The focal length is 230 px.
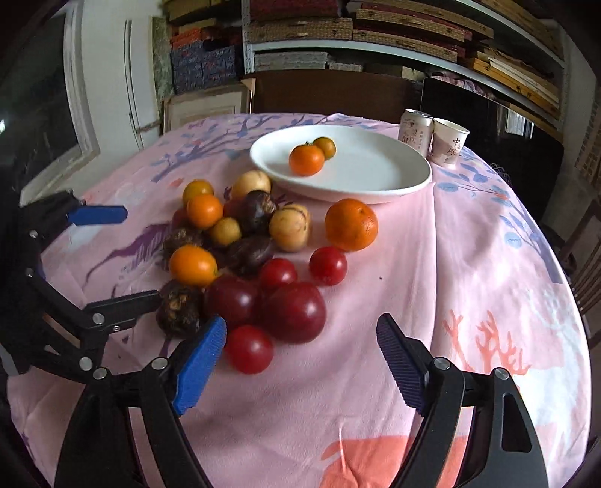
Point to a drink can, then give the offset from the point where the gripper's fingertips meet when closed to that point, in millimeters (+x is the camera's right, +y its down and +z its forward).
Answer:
(415, 129), offset (197, -259, 199)

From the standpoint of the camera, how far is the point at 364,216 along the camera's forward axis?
18.3 cm

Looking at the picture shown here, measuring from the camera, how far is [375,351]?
0.138 metres

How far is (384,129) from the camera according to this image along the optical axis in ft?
1.595

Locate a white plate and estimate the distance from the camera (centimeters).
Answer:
(375, 169), 31.4 centimeters

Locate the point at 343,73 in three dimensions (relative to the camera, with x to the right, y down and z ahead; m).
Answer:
(0.200, -0.893, 0.857)

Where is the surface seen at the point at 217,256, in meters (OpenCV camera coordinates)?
(-0.076, 0.001, 0.198)

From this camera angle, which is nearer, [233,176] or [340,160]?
[233,176]

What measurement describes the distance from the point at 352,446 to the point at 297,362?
0.065 m

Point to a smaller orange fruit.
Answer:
(324, 146)

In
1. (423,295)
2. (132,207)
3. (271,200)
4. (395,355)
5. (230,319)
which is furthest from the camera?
(132,207)

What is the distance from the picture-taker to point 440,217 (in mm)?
241

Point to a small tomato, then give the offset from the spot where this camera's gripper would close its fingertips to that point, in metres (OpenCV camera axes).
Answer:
[249,349], offset (-0.030, 0.015, -0.011)

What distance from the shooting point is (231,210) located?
0.693 ft

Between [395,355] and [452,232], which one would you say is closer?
[395,355]

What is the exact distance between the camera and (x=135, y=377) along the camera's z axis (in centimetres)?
6.2

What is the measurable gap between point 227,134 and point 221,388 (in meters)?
0.505

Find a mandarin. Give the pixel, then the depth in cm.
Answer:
(306, 160), 26.6 cm

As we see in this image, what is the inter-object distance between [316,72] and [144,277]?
119.4cm

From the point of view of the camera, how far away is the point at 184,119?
1.105 m

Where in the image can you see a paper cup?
(449,146)

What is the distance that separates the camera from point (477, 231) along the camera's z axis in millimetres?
219

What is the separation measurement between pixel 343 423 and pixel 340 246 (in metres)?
0.136
